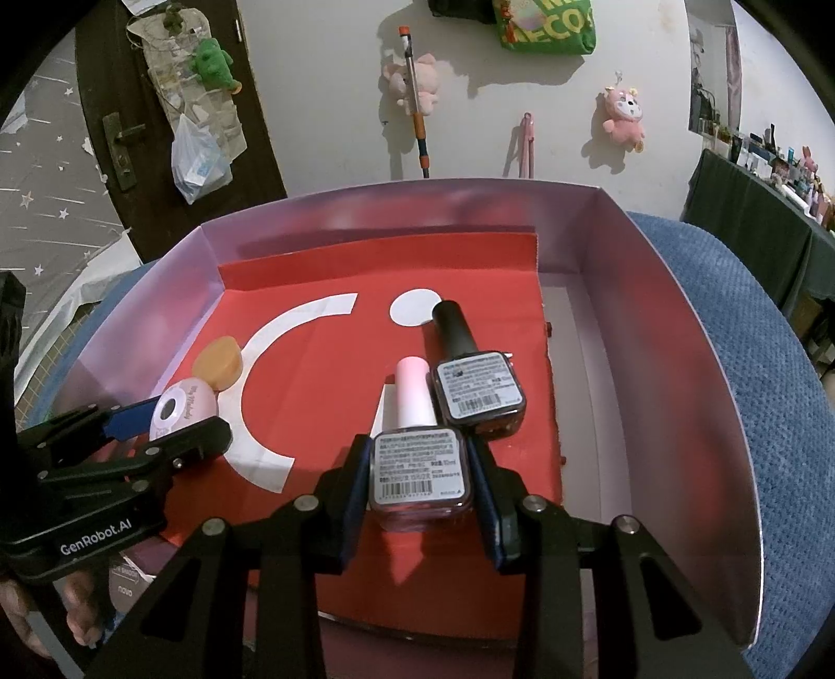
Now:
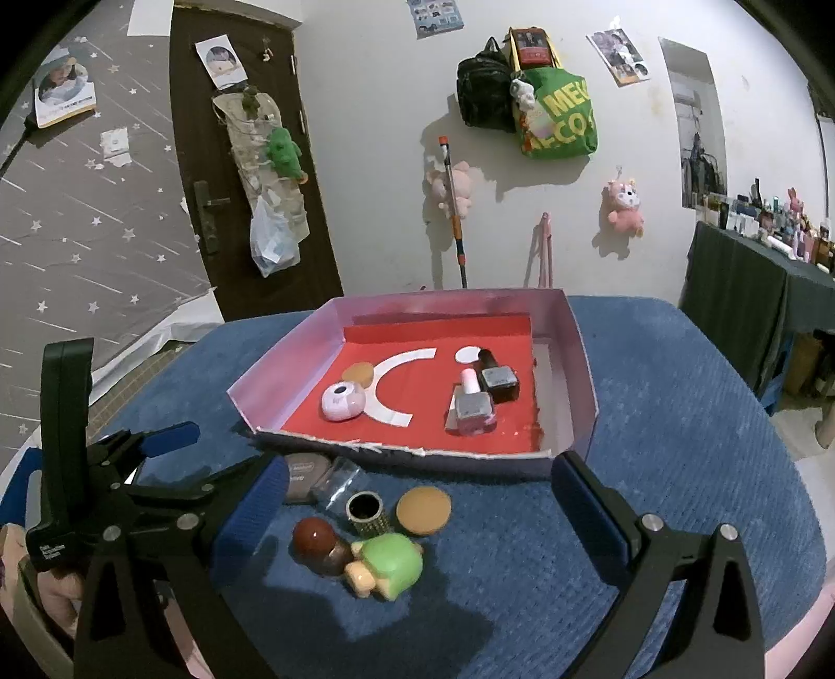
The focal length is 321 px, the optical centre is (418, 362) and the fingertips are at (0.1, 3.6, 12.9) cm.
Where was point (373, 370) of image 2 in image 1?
[242, 347]
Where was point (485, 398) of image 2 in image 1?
[447, 448]
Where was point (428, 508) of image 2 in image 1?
out of view
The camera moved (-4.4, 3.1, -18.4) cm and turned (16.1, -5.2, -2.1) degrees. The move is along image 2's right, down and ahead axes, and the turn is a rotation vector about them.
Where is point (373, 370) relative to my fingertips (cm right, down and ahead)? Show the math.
Match in image 1: (242, 347)
Lens distortion: too large to triangulate
Estimated depth ≈ 36.5 cm
Right of the camera = (x − centre x) × depth ÷ focal length = (373 − 418) × 36.5 ÷ 321 = -5.1 cm
Down from the camera = (y − centre y) × depth ÷ focal length = (370 − 362) × 36.5 ÷ 321 = 0.9 cm
Offset = (right, down, depth) − fingertips = (-5.1, 0.9, 36.5) − (0.1, 3.6, 12.9) = (-5.2, -2.7, 23.6) cm
Between the fingers? no
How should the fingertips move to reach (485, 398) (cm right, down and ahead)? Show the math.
Match in image 1: (447, 448)
Lens distortion: small
With the camera's turn undone = (447, 448) rotated by (-16.1, 5.2, 2.1) degrees = (477, 559)
Shift in y = 559 − 398 = 161 px
Pixels from centre = 559 − 362 = 197 px
Depth = (focal length × move down − pixels from centre × move ahead) ÷ shift = (321 × 3.1 − 197 × (-18.4)) ÷ 161 = (995.1 − (-3624.8)) ÷ 161 = 4619.9 ÷ 161 = 28.7 cm
Right of the camera = (x − centre x) × depth ÷ focal length = (485 − 418) × 28.7 ÷ 321 = 6.0 cm
Down from the camera = (y − centre y) × depth ÷ focal length = (398 − 362) × 28.7 ÷ 321 = 3.2 cm
Offset = (right, down, depth) − fingertips = (6.0, 3.2, 28.7) − (0.1, 3.6, 12.9) = (5.9, -0.4, 15.8) cm
Between the fingers? no
